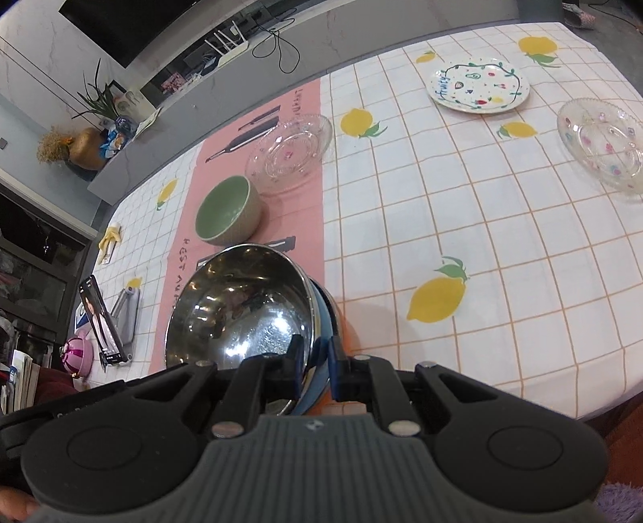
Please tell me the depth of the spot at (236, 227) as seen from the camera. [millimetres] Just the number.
333

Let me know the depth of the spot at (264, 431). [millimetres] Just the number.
54

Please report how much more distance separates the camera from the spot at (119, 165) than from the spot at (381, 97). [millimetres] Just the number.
1318

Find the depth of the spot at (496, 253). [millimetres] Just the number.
227

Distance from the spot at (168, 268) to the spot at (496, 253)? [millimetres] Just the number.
462

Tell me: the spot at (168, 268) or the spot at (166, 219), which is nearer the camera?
spot at (168, 268)

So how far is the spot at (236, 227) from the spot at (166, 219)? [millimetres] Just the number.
286

